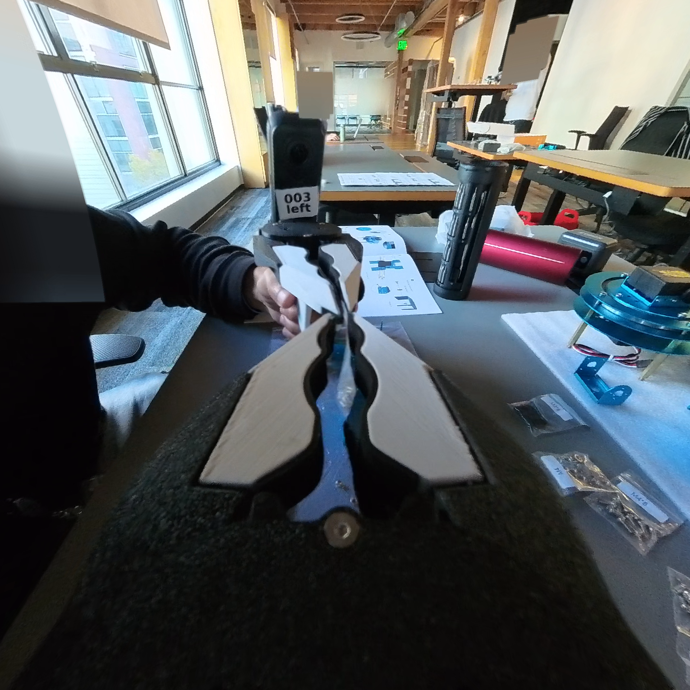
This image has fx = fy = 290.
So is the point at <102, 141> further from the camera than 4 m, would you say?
no
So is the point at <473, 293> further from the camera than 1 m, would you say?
no
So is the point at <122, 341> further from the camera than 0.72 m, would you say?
no
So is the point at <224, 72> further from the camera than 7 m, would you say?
no
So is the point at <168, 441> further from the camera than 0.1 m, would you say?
yes
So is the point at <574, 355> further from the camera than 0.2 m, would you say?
yes
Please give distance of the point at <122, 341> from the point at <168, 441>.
about 0.404 m
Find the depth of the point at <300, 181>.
about 0.255 m
